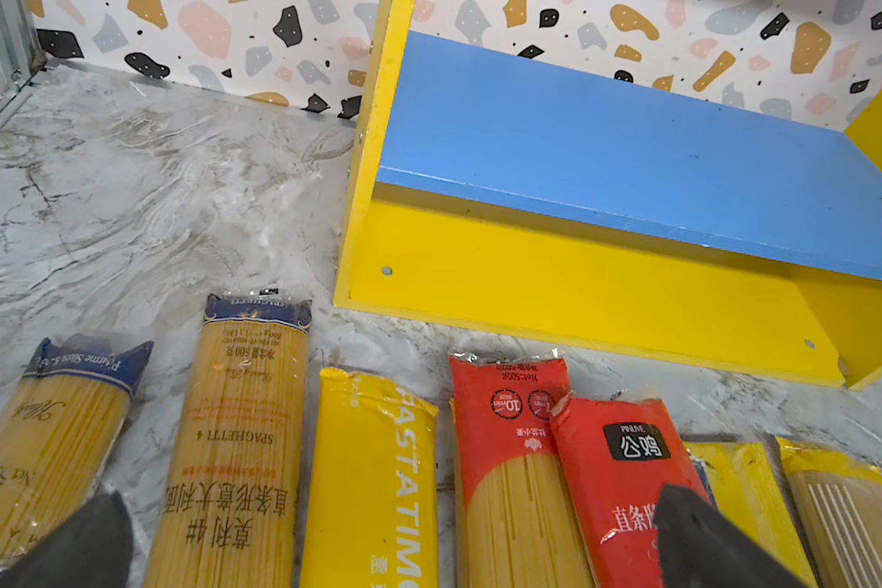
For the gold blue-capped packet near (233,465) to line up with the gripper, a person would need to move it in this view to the right.
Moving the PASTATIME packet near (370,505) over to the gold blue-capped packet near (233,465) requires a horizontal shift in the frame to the left.
